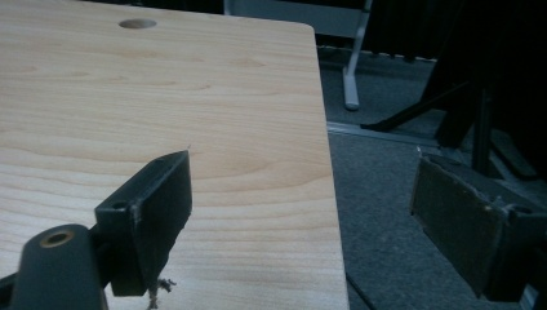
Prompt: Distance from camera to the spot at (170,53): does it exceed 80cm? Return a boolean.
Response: False

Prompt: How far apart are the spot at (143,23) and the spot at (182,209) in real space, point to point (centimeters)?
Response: 39.4cm.

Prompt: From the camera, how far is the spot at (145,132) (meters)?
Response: 0.206m.

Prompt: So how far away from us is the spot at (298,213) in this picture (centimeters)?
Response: 16.1cm.

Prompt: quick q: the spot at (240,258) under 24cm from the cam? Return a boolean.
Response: True

